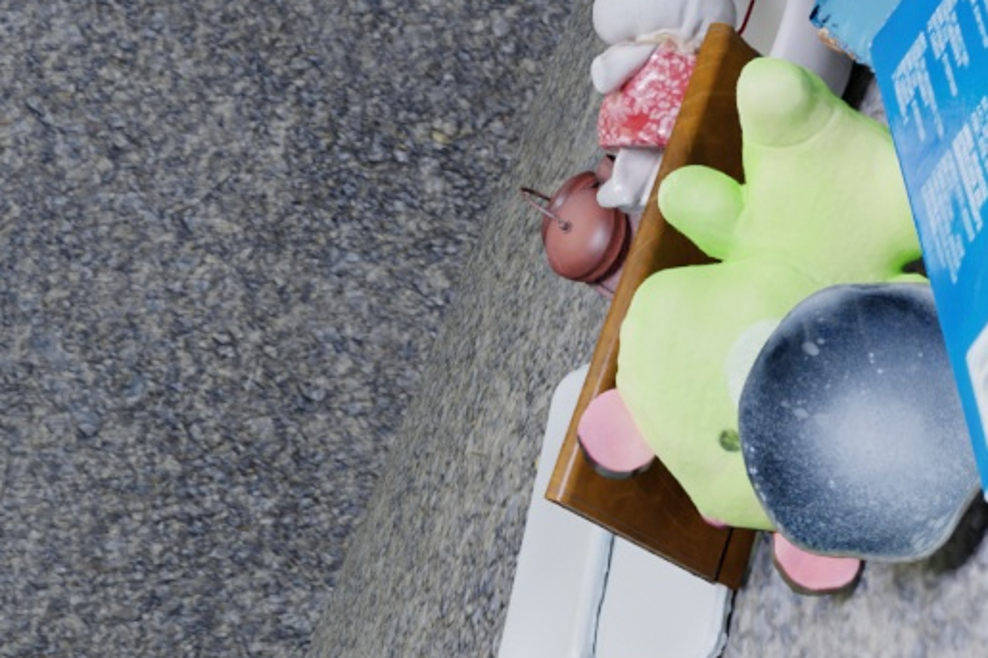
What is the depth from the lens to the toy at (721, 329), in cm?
75.8
